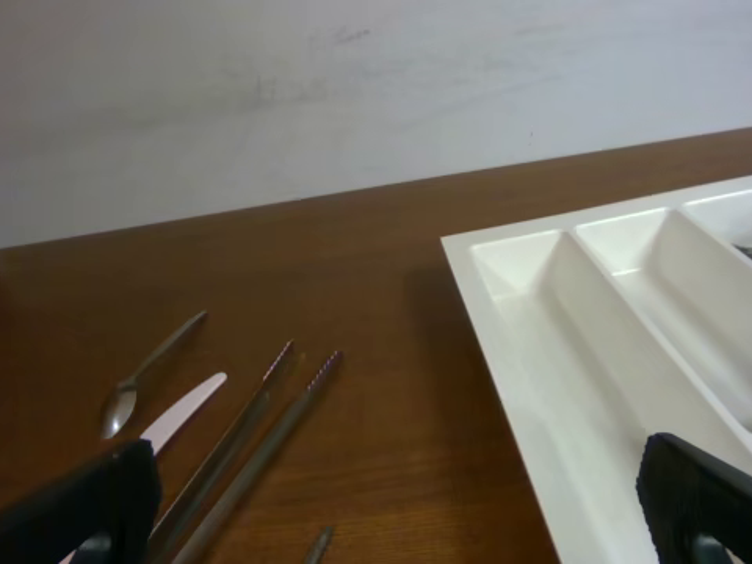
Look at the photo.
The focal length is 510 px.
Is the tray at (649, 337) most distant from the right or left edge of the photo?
Left.
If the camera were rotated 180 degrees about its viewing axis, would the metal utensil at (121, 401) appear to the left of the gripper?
No.
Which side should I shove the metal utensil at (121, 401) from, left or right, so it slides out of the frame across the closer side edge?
Right.
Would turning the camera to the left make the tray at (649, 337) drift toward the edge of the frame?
Yes.
